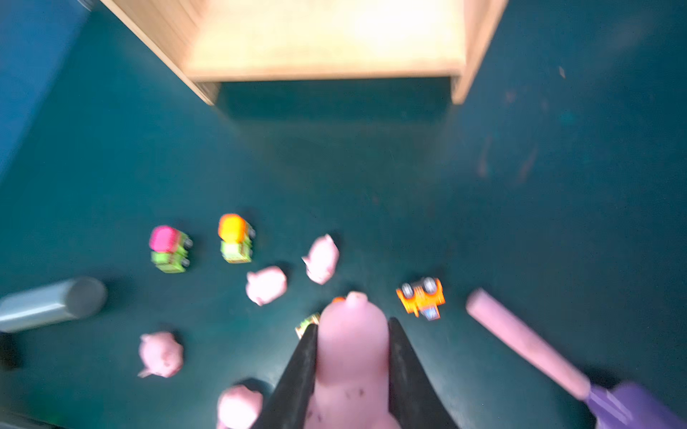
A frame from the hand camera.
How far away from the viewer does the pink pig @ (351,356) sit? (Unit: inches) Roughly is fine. 3in
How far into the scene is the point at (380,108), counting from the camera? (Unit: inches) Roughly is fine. 14in
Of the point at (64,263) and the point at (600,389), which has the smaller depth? the point at (600,389)
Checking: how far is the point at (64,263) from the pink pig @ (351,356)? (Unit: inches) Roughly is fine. 20in
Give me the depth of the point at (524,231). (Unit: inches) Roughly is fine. 11in
